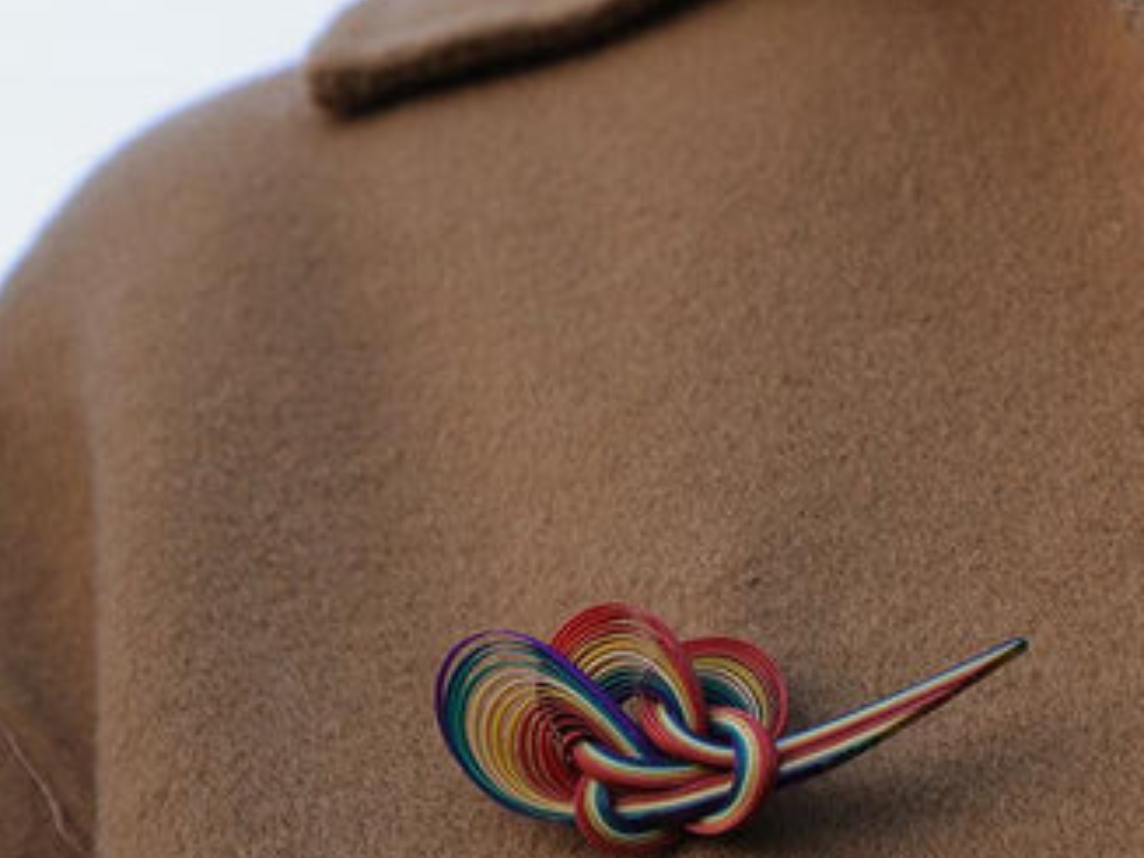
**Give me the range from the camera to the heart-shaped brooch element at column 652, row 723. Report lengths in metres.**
0.699 metres

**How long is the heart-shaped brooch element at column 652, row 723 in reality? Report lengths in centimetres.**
9.7 centimetres

